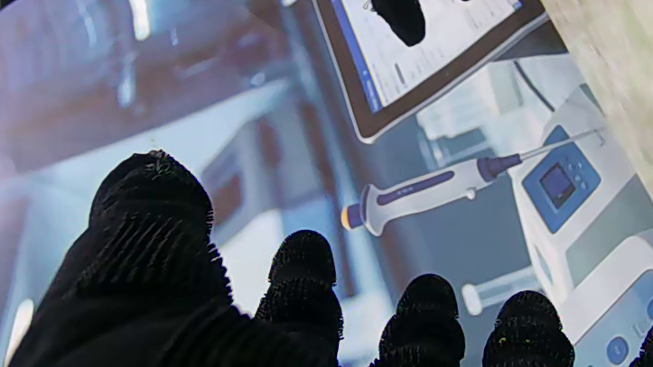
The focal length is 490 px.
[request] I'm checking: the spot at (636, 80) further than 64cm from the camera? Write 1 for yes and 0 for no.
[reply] 0
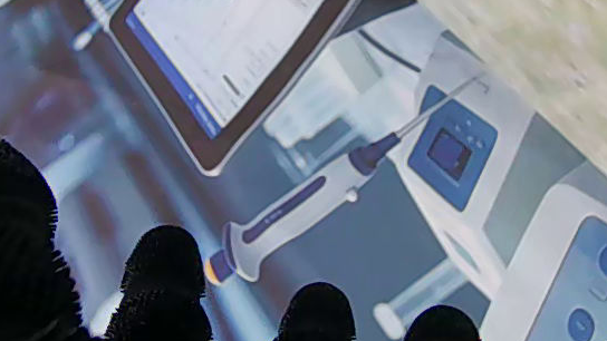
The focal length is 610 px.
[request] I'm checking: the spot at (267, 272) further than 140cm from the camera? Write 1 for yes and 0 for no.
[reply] 0
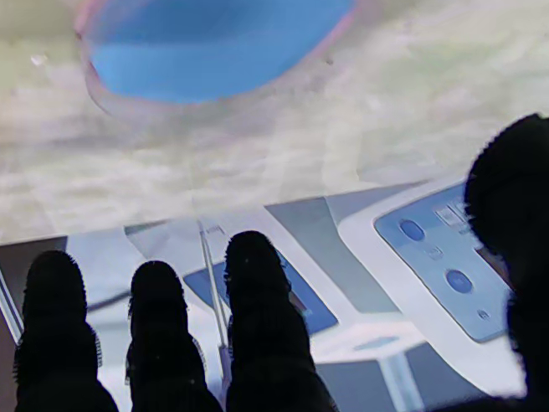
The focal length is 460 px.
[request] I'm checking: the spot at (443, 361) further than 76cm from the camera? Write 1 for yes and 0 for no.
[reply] 0
